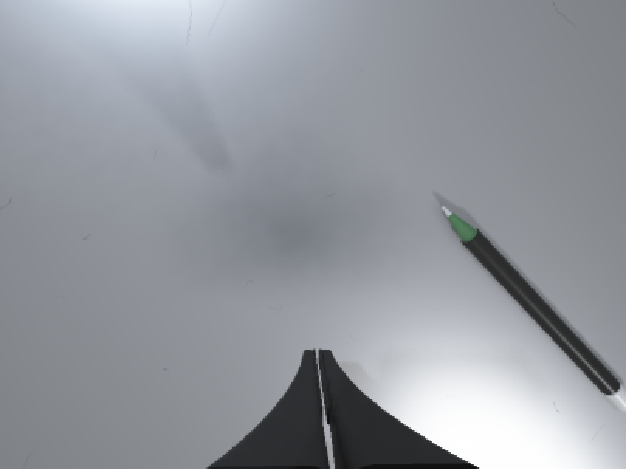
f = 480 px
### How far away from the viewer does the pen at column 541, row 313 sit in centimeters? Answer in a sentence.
Its depth is about 19.8cm.

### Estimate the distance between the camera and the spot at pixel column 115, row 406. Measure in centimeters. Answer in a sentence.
The camera is 20.4cm from the spot at pixel column 115, row 406.

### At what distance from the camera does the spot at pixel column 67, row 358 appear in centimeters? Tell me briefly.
Approximately 19.8cm.

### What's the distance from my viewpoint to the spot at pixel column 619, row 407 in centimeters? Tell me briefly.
Somewhere near 21.2cm.

